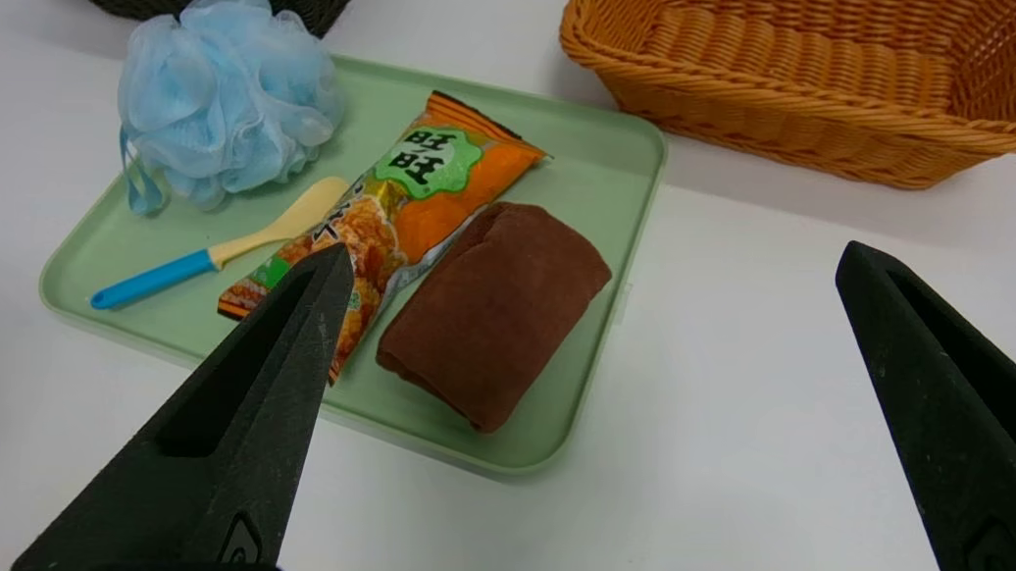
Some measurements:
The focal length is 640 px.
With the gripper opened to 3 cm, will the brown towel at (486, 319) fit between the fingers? no
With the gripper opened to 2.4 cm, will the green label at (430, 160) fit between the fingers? no
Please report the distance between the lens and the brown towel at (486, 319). about 33.3 cm
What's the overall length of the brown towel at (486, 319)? about 11.8 cm
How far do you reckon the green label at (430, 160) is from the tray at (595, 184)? about 12.0 cm
